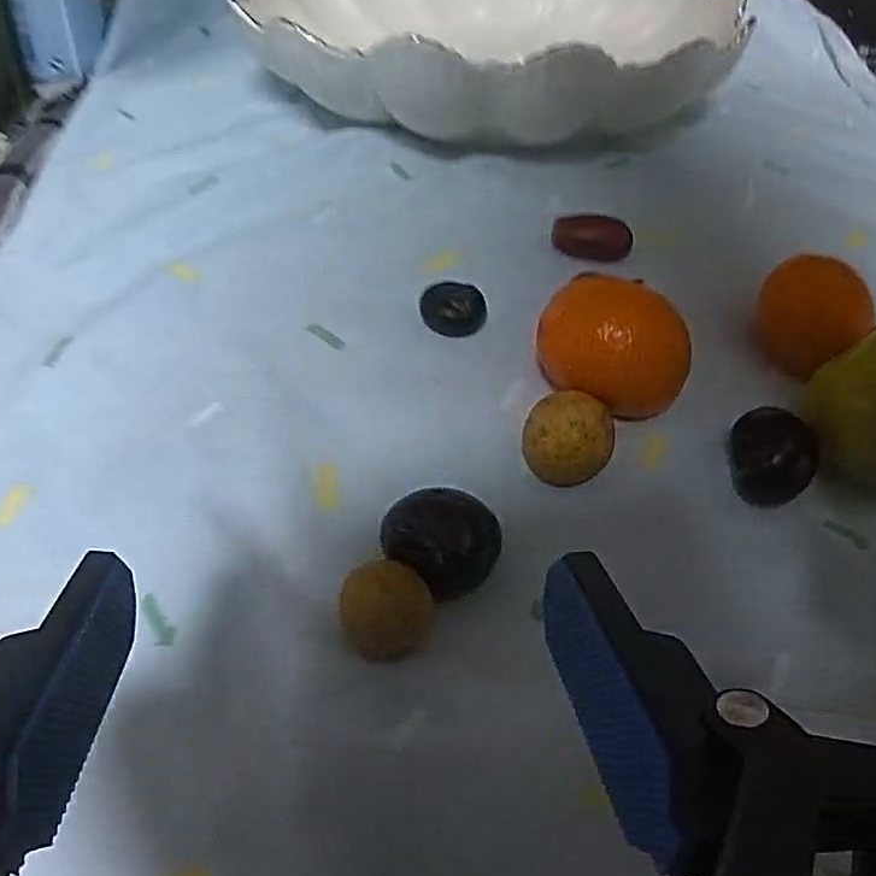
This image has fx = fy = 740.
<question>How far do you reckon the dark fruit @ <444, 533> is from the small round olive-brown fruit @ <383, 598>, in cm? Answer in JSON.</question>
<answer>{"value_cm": 2}</answer>
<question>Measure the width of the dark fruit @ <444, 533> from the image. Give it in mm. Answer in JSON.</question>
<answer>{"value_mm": 29}</answer>
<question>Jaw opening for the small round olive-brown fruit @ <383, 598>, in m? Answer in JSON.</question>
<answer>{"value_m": 0.02}</answer>
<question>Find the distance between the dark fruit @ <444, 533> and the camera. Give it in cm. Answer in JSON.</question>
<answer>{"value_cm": 17}</answer>
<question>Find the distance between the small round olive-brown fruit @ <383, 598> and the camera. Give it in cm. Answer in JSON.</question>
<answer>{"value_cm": 16}</answer>
